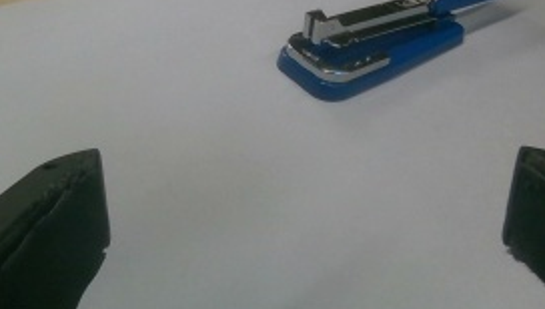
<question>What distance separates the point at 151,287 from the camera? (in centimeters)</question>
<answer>About 16.6 cm</answer>
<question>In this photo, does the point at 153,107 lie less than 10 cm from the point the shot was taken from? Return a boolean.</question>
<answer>False</answer>
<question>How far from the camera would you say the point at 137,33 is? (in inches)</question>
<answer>About 11.9 in</answer>
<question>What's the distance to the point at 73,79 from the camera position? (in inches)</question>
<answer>About 10.2 in</answer>
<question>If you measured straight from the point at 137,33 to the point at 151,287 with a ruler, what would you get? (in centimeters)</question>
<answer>About 19.8 cm</answer>
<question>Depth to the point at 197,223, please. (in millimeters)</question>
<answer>About 188 mm</answer>
